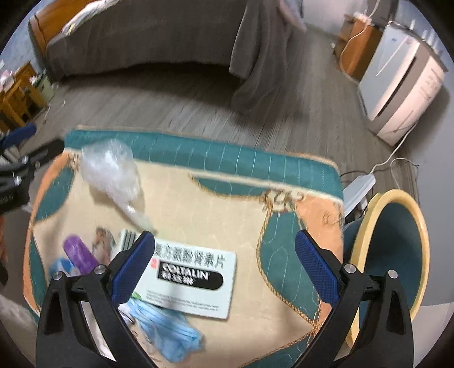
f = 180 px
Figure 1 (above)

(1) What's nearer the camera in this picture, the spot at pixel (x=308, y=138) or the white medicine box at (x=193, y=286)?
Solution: white medicine box at (x=193, y=286)
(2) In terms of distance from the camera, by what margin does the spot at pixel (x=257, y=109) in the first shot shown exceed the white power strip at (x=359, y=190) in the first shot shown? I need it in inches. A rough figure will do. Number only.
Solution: 8
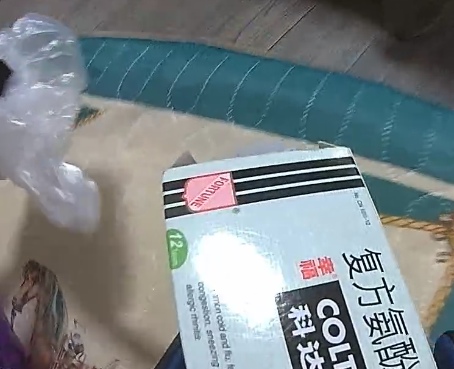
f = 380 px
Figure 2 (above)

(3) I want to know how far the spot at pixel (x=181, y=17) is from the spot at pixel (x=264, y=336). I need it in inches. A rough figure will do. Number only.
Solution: 24
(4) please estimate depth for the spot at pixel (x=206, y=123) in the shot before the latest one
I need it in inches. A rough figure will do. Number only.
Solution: 22
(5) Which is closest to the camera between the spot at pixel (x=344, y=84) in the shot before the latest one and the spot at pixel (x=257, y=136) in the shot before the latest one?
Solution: spot at pixel (x=257, y=136) in the shot before the latest one
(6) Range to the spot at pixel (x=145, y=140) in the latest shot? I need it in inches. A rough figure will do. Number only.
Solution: 8
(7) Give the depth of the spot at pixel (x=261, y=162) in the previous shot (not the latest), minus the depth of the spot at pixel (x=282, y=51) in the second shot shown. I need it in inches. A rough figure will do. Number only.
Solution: -12
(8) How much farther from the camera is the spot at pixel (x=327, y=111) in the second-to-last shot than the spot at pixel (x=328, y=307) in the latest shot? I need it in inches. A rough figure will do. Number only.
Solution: 21
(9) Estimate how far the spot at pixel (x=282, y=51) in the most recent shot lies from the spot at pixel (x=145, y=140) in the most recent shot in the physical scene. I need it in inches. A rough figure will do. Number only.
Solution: 15
